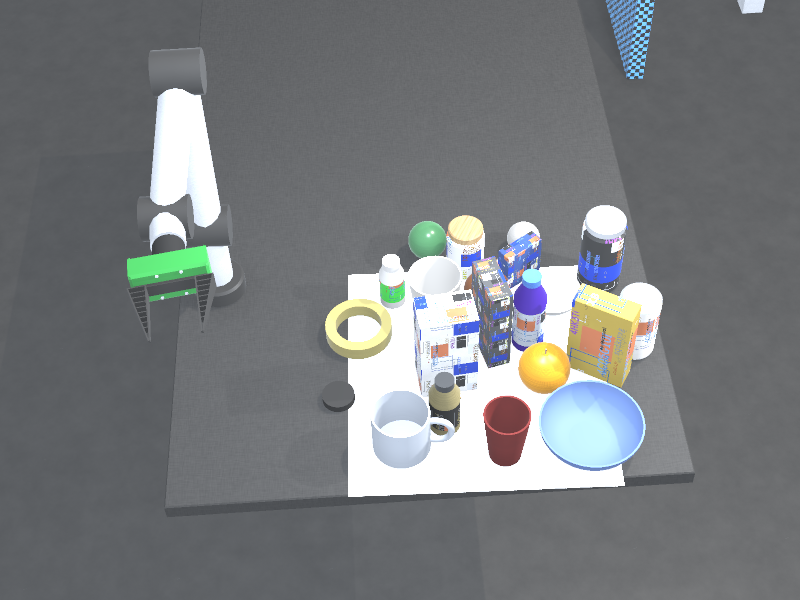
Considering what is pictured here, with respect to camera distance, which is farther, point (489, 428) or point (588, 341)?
point (588, 341)

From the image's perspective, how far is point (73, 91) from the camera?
3791 mm

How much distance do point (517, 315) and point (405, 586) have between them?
0.941 metres

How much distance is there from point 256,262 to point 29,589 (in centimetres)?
103.4

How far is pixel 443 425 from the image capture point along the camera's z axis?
1.866m

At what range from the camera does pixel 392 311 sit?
209.7cm

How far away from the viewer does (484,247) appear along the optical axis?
7.172ft

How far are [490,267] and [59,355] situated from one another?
1568 millimetres

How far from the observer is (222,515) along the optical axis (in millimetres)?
2814

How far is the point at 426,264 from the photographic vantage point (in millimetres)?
2034

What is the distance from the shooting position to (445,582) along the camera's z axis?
8.823 ft

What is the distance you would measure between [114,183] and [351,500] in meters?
1.909

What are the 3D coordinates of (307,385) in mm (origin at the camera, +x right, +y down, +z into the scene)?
(-149, 137, 2002)

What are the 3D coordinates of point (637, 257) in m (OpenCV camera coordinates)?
(0.411, -0.074, 2.160)

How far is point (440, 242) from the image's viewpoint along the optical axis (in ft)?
6.992

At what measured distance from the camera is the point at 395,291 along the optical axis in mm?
2068

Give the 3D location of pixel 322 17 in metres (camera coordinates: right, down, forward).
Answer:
(-0.163, -0.595, 2.627)

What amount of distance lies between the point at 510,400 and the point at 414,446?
0.159 meters

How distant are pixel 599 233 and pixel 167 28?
93.44 inches
